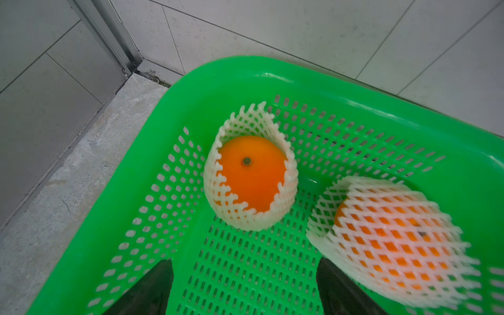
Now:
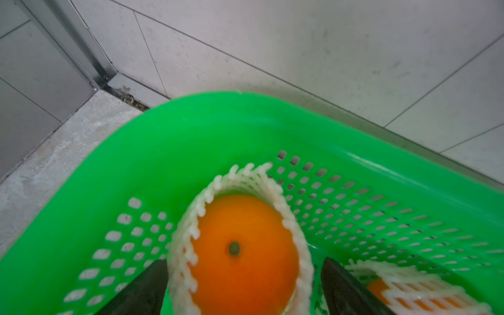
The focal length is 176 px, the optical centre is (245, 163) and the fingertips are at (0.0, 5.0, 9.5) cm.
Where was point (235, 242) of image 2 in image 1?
[247, 157]
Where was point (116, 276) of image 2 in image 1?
[172, 186]
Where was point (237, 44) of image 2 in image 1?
[243, 25]
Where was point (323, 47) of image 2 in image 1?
[304, 21]
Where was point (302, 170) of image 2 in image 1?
[291, 107]
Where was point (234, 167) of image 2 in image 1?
[242, 106]
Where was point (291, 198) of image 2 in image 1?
[287, 136]
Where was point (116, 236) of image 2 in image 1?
[172, 158]
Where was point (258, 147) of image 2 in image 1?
[261, 94]
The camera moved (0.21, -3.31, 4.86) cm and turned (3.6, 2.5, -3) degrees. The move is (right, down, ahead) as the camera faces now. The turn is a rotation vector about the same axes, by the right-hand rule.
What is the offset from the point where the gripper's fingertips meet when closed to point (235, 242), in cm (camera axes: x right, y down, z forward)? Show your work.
In image 1: (247, 157)
Lens distortion: small, but non-square pixels can throw off triangulation
Depth by eye ≈ 9.0 cm
Right of the camera ≈ -0.5 cm
Down from the camera ≈ 3.7 cm
Offset = (right, down, depth) - fingertips = (-0.5, 3.7, 9.0) - (0.0, 5.0, 9.5) = (-0.5, -1.3, -0.5) cm
Would closing now pinch that exact spot? maybe
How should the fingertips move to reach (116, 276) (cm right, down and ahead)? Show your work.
In image 1: (172, 186)
Lens distortion: small
Without the rotation = (172, 186) rotated by (-3.6, -2.5, 3) degrees = (161, 194)
Shift in y = 194 - 276 = -82 px
Pixels from centre = 194 - 163 = 31 px
Depth = (focal length × move down - pixels from centre × move ahead) / shift = (176 × (-3.31) - 31 × 4.86) / (-82) = (-582.56 - 150.66) / (-82) = -733.22 / (-82) = 8.9 cm
Right of the camera ≈ -6.6 cm
Down from the camera ≈ 5.3 cm
Offset = (right, down, depth) - fingertips = (-6.6, 5.3, 8.9) - (0.0, 5.0, 9.5) = (-6.6, 0.3, -0.6) cm
Would closing now pinch that exact spot? no
